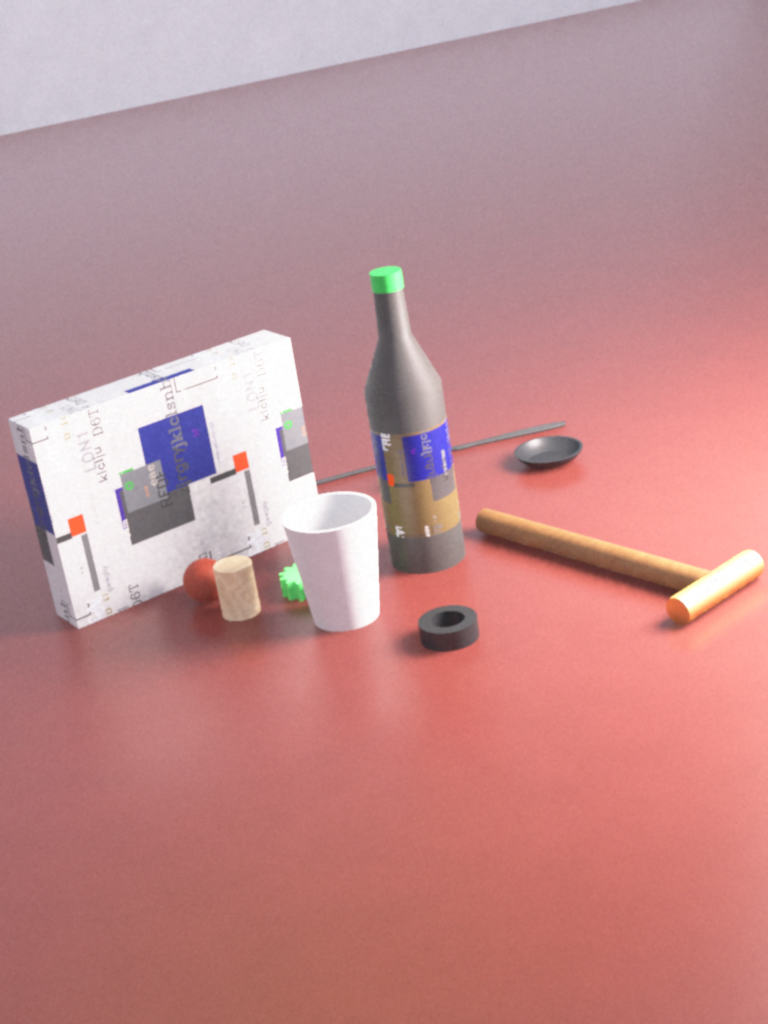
distance camera to the hammer located at (633, 563):
5 ft
depth reading for the cylinder located at (236, 588):
5 ft
Euclidean distance the hammer located at (633, 563) to point (196, 953):
2 ft
camera-to-point (480, 254) distance:
9 ft
more distant of point (511, 388) / the cup located at (336, 557):
Point (511, 388)
the box located at (164, 473) camera distance:
6 ft
